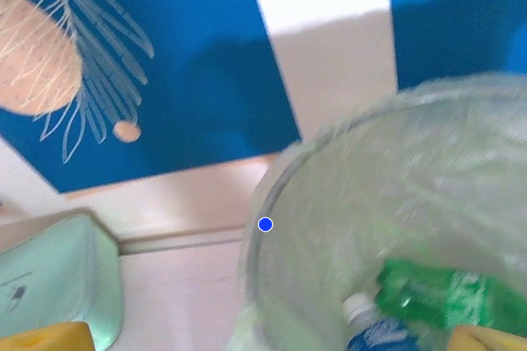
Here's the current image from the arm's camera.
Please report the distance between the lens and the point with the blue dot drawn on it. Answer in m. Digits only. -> 0.263
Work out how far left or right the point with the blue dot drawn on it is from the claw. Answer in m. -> left 0.003
